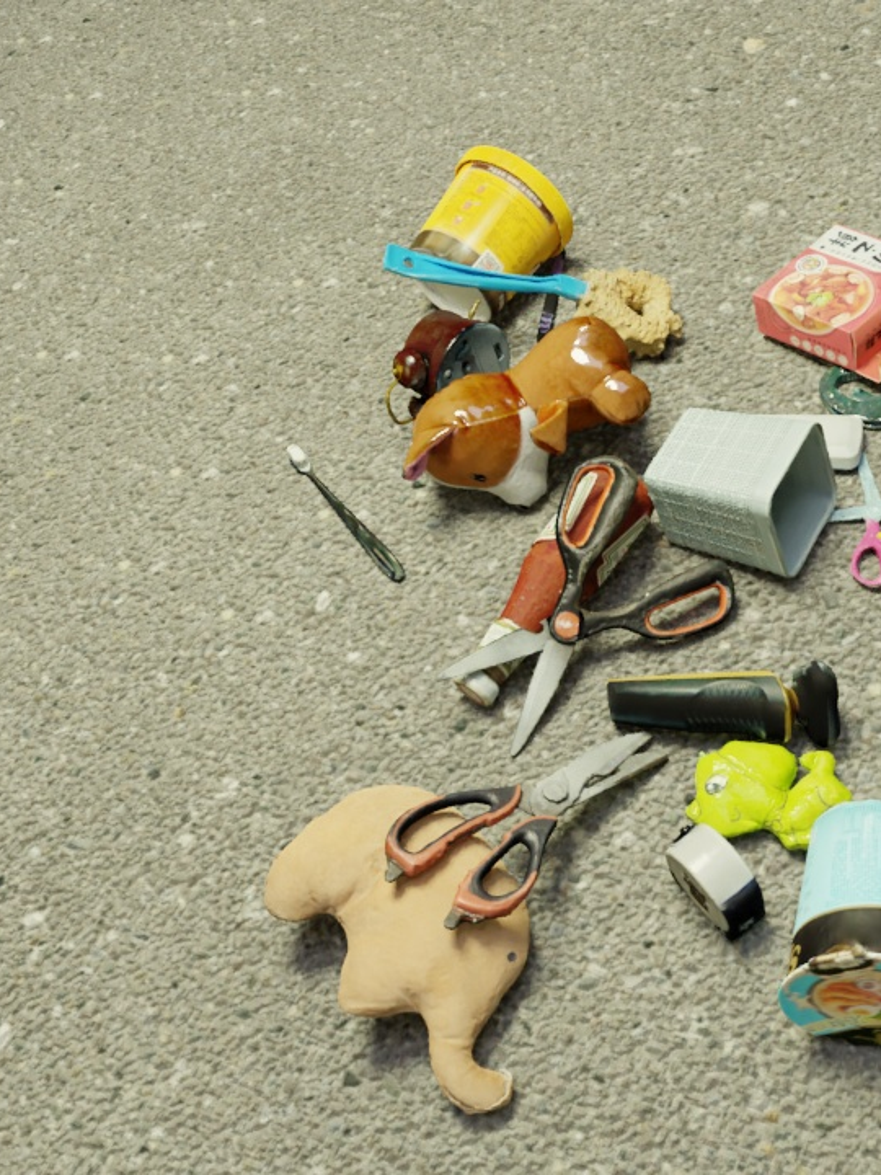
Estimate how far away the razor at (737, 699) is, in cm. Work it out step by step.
Edge pixels: (607, 703), (838, 703)
True size across the line of sight ≈ 15.9 cm
Size in the image = 838 - 607 = 231 px
Focal length ≈ 1500 px
Distance from the camera = focal length · true size / size in the image = 1500 · 15.9 / 231 = 103.2 cm
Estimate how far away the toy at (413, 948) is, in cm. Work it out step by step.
Edge pixels: (277, 855), (513, 1093)
True size across the line of sight ≈ 21.3 cm
Size in the image = √((513 - 277)² + (1093 - 855)²) = 335 px
Distance from the camera = focal length · true size / size in the image = 1500 · 21.3 / 335 = 95.4 cm
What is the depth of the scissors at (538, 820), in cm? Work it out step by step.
Edge pixels: (386, 854), (668, 758)
True size across the line of sight ≈ 19.3 cm
Size in the image = √((668 - 386)² + (854 - 758)²) = 298 px
Distance from the camera = focal length · true size / size in the image = 1500 · 19.3 / 298 = 97.1 cm
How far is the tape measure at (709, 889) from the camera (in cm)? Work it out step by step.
Edge pixels: (679, 835), (757, 922)
True size across the line of sight ≈ 7.4 cm
Size in the image = √((757 - 679)² + (922 - 835)²) = 117 px
Distance from the camera = focal length · true size / size in the image = 1500 · 7.4 / 117 = 94.9 cm
